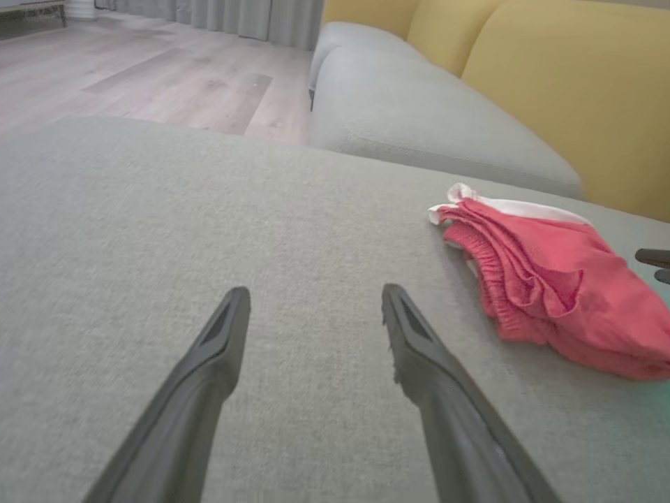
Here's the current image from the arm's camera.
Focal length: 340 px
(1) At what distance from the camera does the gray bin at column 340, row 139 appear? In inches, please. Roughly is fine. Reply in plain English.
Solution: I don't see the gray bin anywhere in the frame.
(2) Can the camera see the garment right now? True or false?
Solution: true
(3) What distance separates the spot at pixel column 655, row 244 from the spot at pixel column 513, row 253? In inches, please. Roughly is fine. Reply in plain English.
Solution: The spot at pixel column 655, row 244 and the spot at pixel column 513, row 253 are 13 inches apart.
